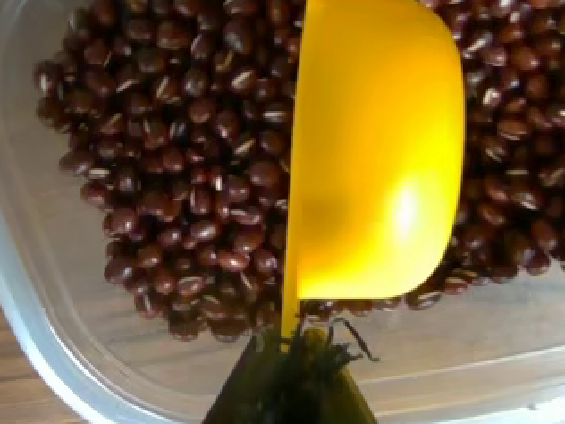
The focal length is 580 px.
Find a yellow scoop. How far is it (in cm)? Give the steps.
Pixel: (379, 104)
Opposite edges: (291, 161), (461, 171)
Size in pixels = sqrt((461 - 291)**2 + (171 - 161)**2) = 170 px
Real size ~ 2.9 cm
Depth = focal length * real size / size in pixels = 580 * 2.9 / 170 = 9.9 cm
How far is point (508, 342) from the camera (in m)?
0.18
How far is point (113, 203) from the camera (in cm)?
13.8
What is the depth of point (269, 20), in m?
0.13
